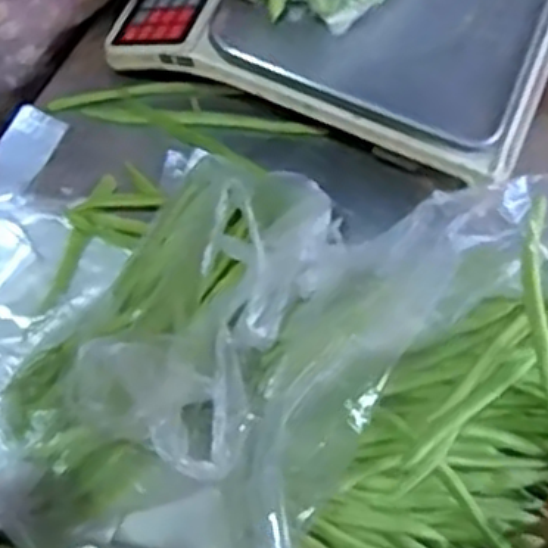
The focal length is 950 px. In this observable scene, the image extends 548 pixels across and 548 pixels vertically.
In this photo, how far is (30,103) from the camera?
0.785 metres

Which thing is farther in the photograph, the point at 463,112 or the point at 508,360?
the point at 463,112

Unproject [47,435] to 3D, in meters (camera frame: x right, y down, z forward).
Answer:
(-0.153, 0.109, 0.626)

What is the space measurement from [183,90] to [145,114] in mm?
39

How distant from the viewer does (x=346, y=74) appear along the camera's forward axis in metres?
0.721

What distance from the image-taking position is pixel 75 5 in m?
0.776

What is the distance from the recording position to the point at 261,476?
0.470m

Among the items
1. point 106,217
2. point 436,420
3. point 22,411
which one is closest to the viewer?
point 436,420

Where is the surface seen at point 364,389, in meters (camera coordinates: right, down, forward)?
(0.046, 0.059, 0.492)

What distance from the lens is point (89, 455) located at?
0.641 metres

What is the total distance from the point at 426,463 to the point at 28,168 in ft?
1.311

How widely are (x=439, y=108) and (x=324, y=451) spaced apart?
0.324 meters

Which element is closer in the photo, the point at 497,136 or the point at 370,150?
the point at 497,136

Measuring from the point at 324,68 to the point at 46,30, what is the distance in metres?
0.244

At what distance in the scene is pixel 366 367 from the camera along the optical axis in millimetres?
492

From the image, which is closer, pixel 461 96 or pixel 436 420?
pixel 436 420

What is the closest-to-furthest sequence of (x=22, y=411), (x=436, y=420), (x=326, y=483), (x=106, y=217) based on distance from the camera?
(x=326, y=483) < (x=436, y=420) < (x=22, y=411) < (x=106, y=217)

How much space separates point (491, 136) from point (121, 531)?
384 millimetres

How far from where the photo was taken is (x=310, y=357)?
491 mm

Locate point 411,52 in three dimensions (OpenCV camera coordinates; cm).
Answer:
(10.2, -16.7, 72.9)

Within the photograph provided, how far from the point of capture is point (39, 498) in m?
0.617

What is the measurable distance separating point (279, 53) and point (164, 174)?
13.3cm

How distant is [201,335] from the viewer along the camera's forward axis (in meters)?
0.554
